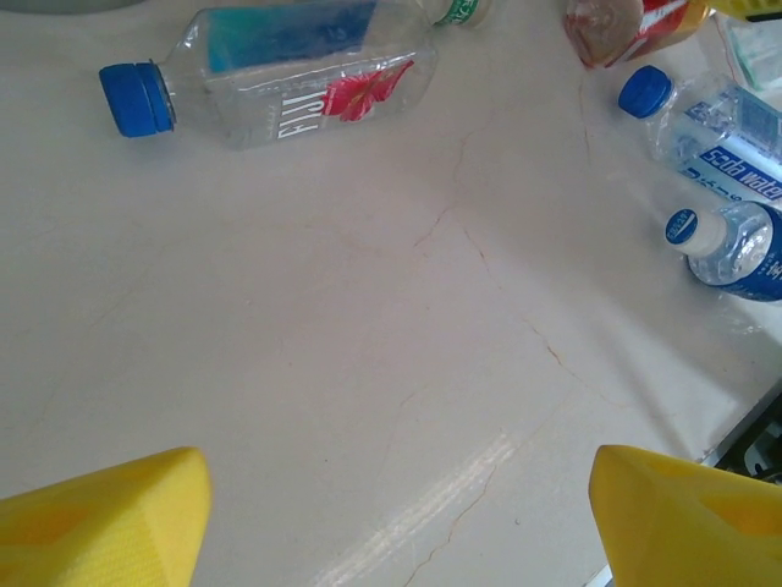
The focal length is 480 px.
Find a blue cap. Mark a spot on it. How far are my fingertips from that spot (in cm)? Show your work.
Where the fingertips would meet: at (399, 471), depth ≈ 9.4 cm
Blue cap: at (135, 88), depth ≈ 20.3 cm
Forward = object depth - fingertip depth = 20.3 - 9.4 = 10.9 cm
Right of the fingertips ≈ -11.1 cm
Down from the fingertips ≈ -12.2 cm
Distance = √(forward² + right² + down²) = √(10.9² + (-11.1)² + (-12.2)²) = 19.8 cm
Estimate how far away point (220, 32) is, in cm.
21.1
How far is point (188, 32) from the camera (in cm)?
21.1
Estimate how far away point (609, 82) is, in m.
0.370
